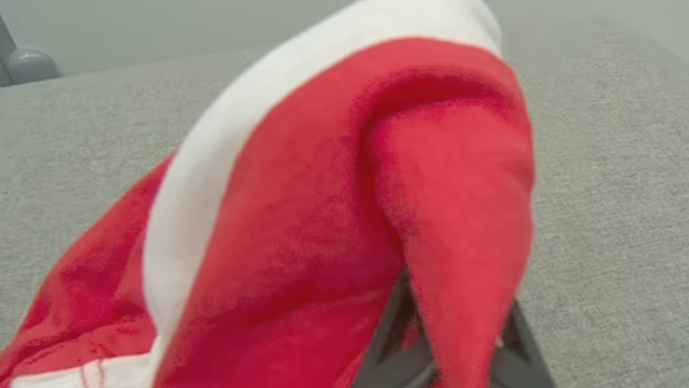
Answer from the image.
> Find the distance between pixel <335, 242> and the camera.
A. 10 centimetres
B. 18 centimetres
A.
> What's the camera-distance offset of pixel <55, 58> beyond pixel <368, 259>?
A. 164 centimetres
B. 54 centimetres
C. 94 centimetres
B.
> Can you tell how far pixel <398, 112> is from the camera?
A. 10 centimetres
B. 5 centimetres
A.
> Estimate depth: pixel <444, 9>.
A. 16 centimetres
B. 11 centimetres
B.
